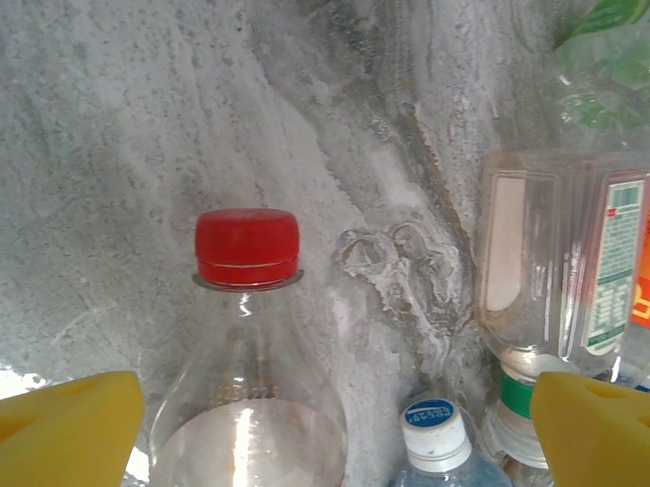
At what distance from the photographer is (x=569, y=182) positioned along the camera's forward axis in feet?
0.53

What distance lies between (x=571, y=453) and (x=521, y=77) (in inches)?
7.22

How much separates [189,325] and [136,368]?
2.3 cm

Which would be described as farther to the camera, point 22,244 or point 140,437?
point 140,437

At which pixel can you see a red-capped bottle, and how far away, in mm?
(247, 249), 105 mm

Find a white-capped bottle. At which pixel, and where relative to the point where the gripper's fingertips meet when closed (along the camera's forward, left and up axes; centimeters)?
(434,426), offset (9.2, -4.7, -5.0)

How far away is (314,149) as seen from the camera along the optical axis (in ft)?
0.51

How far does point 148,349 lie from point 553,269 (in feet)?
0.54

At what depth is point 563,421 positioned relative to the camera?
0.265ft

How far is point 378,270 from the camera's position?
18.3 cm

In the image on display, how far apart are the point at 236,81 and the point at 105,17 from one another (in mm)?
41

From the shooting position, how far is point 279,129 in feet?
0.48

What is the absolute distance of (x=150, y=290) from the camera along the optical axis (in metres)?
0.14

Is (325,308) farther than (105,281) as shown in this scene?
Yes

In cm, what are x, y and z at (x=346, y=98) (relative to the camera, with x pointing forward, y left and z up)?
(15.8, -0.7, 5.8)

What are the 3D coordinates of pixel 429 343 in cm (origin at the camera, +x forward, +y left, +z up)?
(20.7, -5.2, -5.2)

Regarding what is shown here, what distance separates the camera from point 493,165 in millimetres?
199

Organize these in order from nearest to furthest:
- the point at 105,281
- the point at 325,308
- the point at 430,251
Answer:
1. the point at 105,281
2. the point at 325,308
3. the point at 430,251

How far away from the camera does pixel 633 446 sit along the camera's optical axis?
0.06 m
